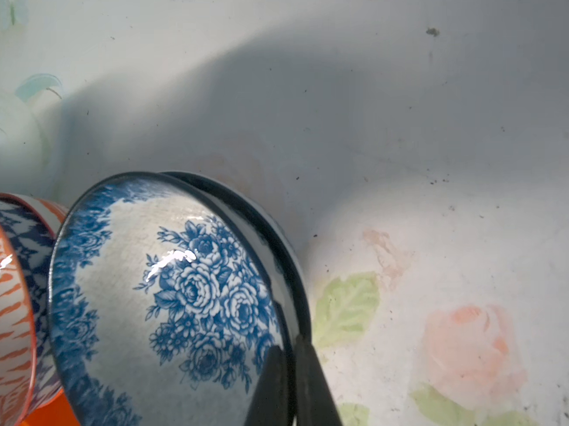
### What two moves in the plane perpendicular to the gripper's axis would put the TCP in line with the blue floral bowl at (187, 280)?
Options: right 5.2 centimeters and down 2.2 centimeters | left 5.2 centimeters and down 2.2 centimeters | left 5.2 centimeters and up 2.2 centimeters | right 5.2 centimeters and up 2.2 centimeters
left 5.2 centimeters and down 2.2 centimeters

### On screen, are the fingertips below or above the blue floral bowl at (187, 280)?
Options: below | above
below

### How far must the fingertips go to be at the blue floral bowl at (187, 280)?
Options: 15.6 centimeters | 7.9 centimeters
7.9 centimeters

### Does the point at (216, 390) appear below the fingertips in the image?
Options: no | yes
yes

